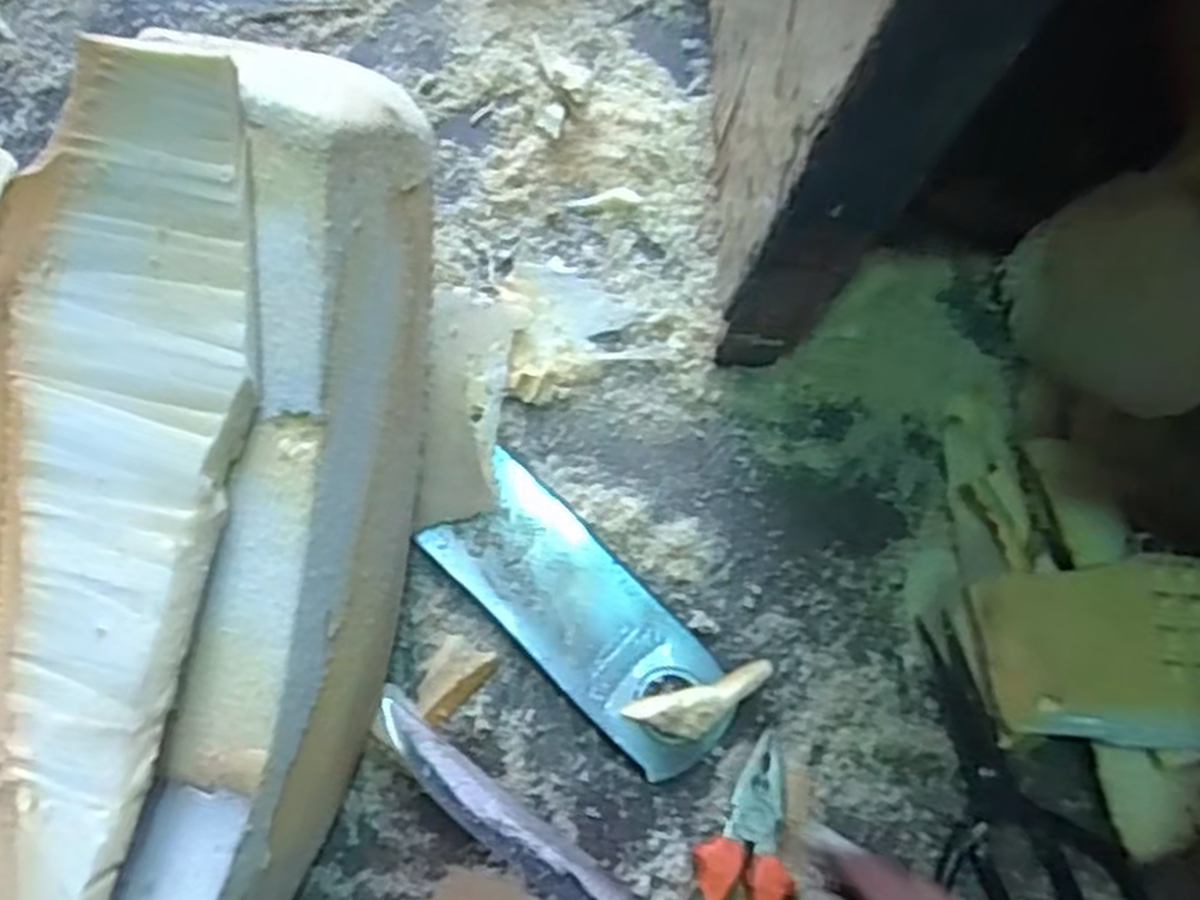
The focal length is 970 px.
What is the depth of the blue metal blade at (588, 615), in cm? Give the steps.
Edge pixels: (480, 513), (711, 749)
Actual span ~ 18.6 cm
Apparent span = sqrt((711 - 480)**2 + (749 - 513)**2) = 330 px
Depth = focal length * actual span / apparent span = 970 * 18.6 / 330 = 54.7 cm
